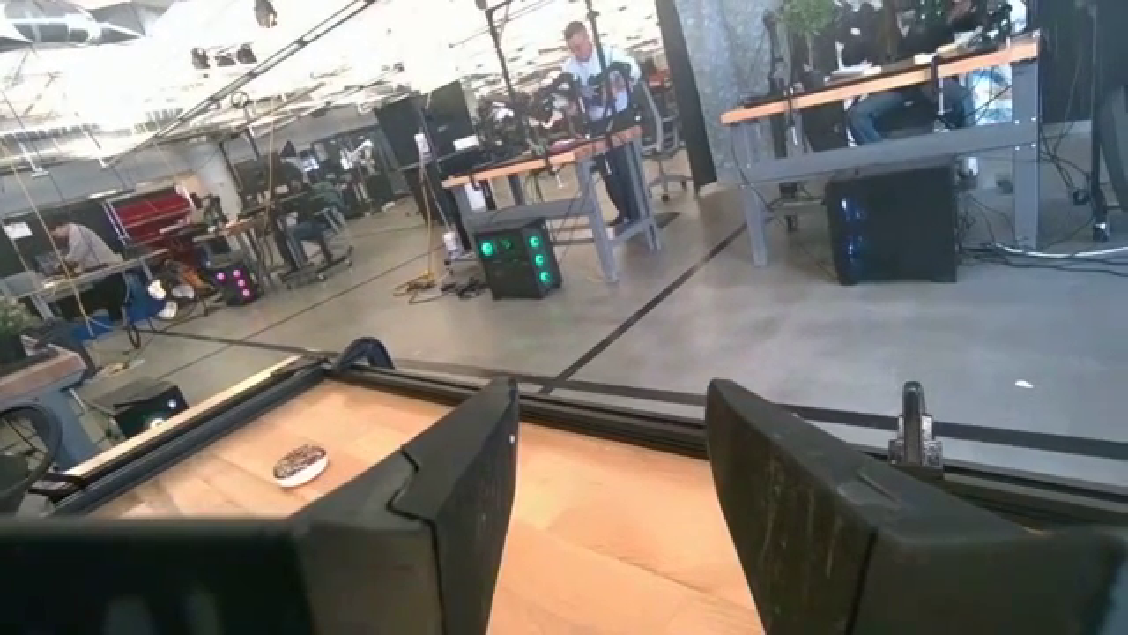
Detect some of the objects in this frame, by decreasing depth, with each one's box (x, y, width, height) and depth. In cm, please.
office chair: [317, 206, 35, 48]; 517.9 cm
wooden workbench: [192, 213, 83, 76]; 505.7 cm
wooden workbench: [12, 249, 157, 70]; 420.4 cm
black computer tower: [474, 219, 88, 81]; 378.8 cm
black computer tower: [825, 159, 134, 127]; 253.4 cm
brown and white donut: [273, 444, 55, 45]; 54.3 cm
wooden workbench: [97, 383, 666, 252]; 35.3 cm

